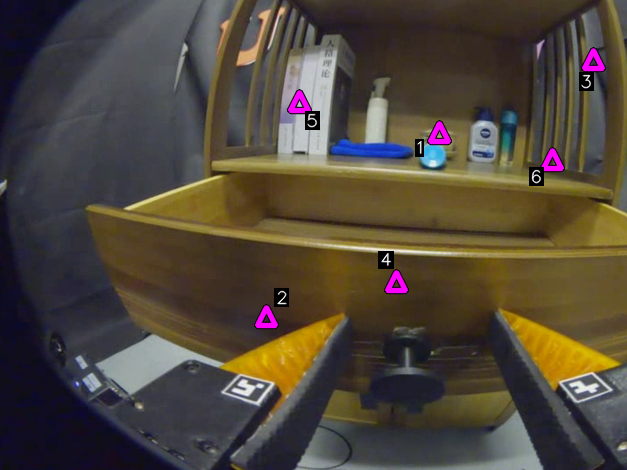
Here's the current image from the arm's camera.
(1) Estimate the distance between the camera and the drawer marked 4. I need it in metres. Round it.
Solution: 0.14 m.
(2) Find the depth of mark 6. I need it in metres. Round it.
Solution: 0.36 m.
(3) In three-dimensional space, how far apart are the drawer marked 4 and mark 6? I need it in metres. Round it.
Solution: 0.47 m.
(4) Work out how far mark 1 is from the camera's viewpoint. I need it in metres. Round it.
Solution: 0.49 m.
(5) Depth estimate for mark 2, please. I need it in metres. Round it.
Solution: 0.17 m.
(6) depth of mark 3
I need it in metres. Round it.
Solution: 0.44 m.
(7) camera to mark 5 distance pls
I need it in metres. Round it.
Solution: 0.49 m.
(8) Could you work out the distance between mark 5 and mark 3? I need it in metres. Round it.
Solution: 1.08 m.
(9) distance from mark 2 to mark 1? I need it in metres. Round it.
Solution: 0.50 m.
